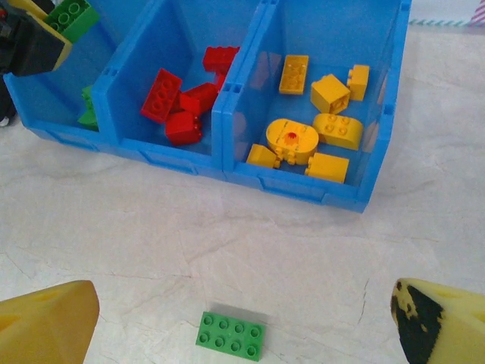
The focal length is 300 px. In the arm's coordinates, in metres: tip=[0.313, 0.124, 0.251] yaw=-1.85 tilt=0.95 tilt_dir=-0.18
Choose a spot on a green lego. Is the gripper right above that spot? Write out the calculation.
Green lego: at (224, 334)
Where the gripper would land: (276, 326)
Error right in the image ≈ -0.050 m
Error up in the image ≈ -0.006 m
Image right, in the arm's axes = (cos(yaw), sin(yaw)) = (cos(-1.85), sin(-1.85)) = (-0.276, -0.961)
Image up, in the arm's axes = (-sin(yaw), cos(yaw)) = (0.961, -0.276)
Move = error right · image right + error up · image up = -0.050 · (-0.276, -0.961) + (-0.006) · (0.961, -0.276) = (0.008, 0.050) m
Target = tip + move = (0.313, 0.124) + (0.008, 0.050) = (0.321, 0.174) m
Distance to move = √(0.008² + 0.050²) = 0.051 m
Lined up (within 0.02 m)? 0.051 ≥ 0.02, so no
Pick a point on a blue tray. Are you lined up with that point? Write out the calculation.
Blue tray: at (140, 38)
Where the gripper would land: (276, 326)
Error right in the image ≈ -0.142 m
Error up in the image ≈ 0.317 m
Image right, in the arm's axes = (cos(yaw), sin(yaw)) = (cos(-1.85), sin(-1.85)) = (-0.276, -0.961)
Image up, in the arm's axes = (-sin(yaw), cos(yaw)) = (0.961, -0.276)
Move = error right · image right + error up · image up = -0.142 · (-0.276, -0.961) + 0.317 · (0.961, -0.276) = (0.344, 0.049) m
Target = tip + move = (0.313, 0.124) + (0.344, 0.049) = (0.657, 0.173) m
Distance to move = √(0.344² + 0.049²) = 0.347 m
Lined up (within 0.02 m)? 0.347 ≥ 0.02, so no
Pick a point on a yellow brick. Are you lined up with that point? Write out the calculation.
Yellow brick: at (337, 130)
Where the gripper would land: (276, 326)
Error right in the image ≈ 0.089 m
Error up in the image ≈ 0.214 m
Image right, in the arm's axes = (cos(yaw), sin(yaw)) = (cos(-1.85), sin(-1.85)) = (-0.276, -0.961)
Image up, in the arm's axes = (-sin(yaw), cos(yaw)) = (0.961, -0.276)
Move = error right · image right + error up · image up = 0.089 · (-0.276, -0.961) + 0.214 · (0.961, -0.276) = (0.181, -0.145) m
Target = tip + move = (0.313, 0.124) + (0.181, -0.145) = (0.494, -0.021) m
Distance to move = √(0.181² + (-0.145)²) = 0.232 m
Lined up (within 0.02 m)? 0.232 ≥ 0.02, so no
